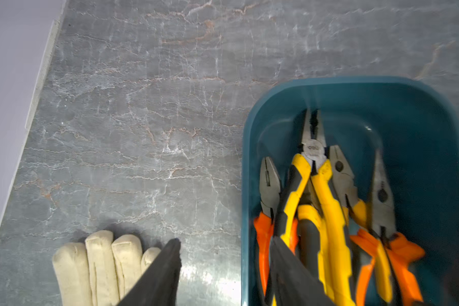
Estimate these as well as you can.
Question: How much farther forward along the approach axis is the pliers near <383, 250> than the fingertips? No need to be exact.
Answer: 0.03 metres

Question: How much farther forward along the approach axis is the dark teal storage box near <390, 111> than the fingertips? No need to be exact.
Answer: 0.10 metres

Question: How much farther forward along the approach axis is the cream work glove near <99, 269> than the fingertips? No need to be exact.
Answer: 0.06 metres

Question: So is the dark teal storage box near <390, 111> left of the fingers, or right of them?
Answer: right

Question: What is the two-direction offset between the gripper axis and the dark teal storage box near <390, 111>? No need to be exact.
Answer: right: 0.16 metres, up: 0.05 metres

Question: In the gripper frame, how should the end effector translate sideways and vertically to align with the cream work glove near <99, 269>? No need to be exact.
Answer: left: 0.14 metres, down: 0.12 metres

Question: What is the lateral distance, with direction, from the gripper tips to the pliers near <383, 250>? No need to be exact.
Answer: right: 0.14 metres

